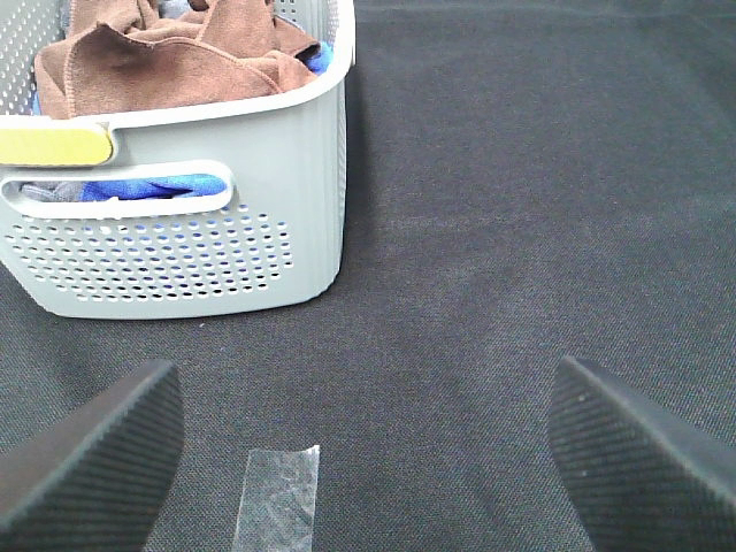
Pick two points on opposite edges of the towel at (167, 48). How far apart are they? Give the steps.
Actual span ≈ 23.8 cm
Edges: (33, 63), (307, 34)
Span in the image = √((307 − 33)² + (63 − 34)²) = 276 px
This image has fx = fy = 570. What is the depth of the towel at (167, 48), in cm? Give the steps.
Depth = focal length × actual span / span in the image = 570 × 23.8 / 276 = 49.2 cm
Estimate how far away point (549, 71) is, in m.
0.63
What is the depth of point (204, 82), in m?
0.46
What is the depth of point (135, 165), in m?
0.29
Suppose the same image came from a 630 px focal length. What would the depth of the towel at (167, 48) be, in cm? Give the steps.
Depth = focal length × actual span / span in the image = 630 × 23.8 / 276 = 54.3 cm
